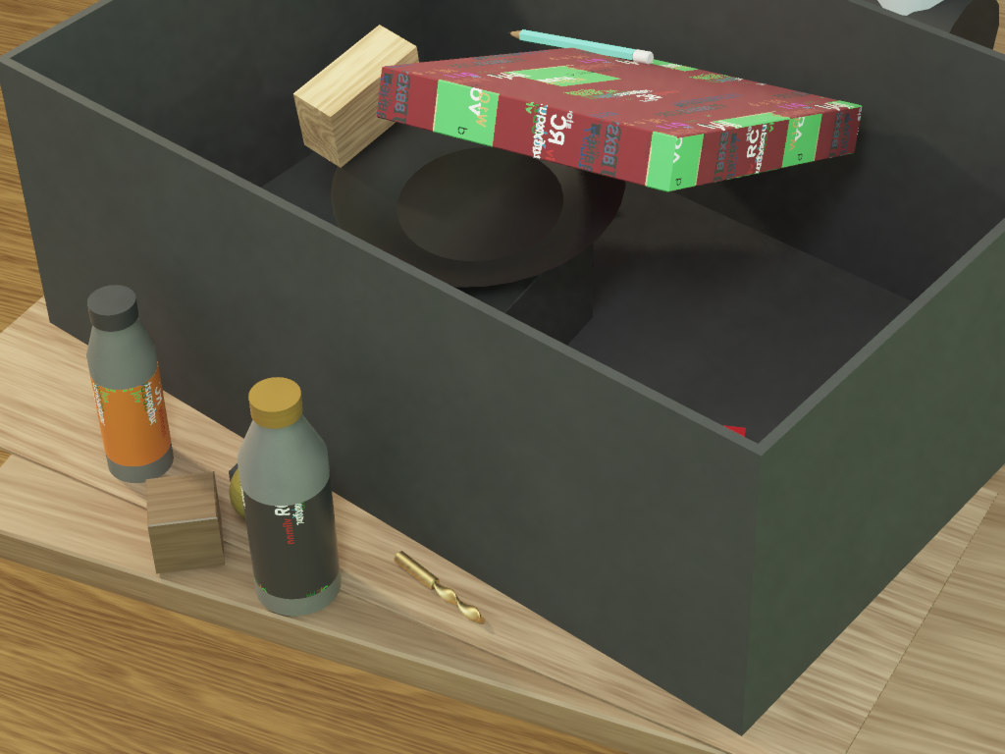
Operator: What's the range from the camera to the bottle @ (127, 388) in feet? No need to be exact. Use a full sentence.
Robot: From where the picture was taken, the bottle @ (127, 388) is about 5 feet away.
Operator: Is the surface at (968, 723) at a shallower depth than the surface at (478, 229)? (Y/N)
Robot: Y
Operator: Tell me the distance from the camera to the surface at (807, 309). In feet, please. No need to be exact. Use a full sentence.
Robot: From the viewpoint of this photo, the surface at (807, 309) is 5 feet away.
